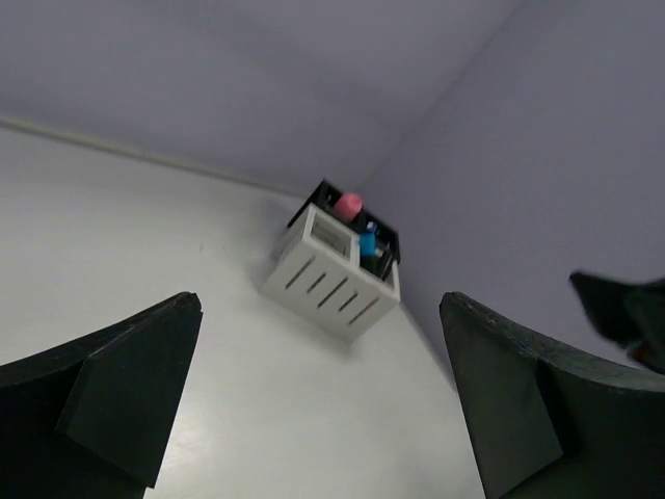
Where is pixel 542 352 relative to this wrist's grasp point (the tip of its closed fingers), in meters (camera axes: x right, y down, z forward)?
(0.051, 0.005, -0.062)

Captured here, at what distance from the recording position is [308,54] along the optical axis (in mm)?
704

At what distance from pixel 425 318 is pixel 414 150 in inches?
15.86

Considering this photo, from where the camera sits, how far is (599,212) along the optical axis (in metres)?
0.71

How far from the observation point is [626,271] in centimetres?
68.1

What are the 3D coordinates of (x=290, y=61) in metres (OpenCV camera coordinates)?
(-0.078, -0.336, 0.701)

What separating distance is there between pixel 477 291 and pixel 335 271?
385mm

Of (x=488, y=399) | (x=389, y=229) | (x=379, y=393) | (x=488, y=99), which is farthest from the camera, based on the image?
(x=488, y=99)

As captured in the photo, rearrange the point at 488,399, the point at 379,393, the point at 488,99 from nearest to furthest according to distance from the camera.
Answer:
the point at 488,399 < the point at 379,393 < the point at 488,99

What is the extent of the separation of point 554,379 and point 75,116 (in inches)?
28.30

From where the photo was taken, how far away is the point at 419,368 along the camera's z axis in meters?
0.79

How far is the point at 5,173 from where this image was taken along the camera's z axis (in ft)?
1.64

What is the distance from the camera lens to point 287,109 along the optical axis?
2.559ft

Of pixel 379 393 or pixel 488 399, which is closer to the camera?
pixel 488 399

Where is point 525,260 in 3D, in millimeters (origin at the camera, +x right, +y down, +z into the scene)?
(373, 9, 795)

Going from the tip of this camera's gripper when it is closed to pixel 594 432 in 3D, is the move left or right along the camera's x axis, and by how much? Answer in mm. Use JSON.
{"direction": "right", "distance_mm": 47}

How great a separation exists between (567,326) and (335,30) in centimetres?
66.9

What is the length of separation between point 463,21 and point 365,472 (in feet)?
2.73

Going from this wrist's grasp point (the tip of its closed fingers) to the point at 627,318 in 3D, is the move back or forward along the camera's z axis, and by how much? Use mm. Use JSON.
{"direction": "forward", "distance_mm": 259}

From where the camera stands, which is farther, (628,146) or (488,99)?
(488,99)

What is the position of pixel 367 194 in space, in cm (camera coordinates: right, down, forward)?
(8.4, -16.0, 107.4)

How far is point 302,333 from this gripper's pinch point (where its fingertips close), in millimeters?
513

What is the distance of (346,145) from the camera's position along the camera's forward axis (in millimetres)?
938

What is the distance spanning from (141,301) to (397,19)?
25.33 inches

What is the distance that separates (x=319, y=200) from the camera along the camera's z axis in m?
0.70

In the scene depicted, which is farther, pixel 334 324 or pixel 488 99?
pixel 488 99

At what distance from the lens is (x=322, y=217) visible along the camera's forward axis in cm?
66.8
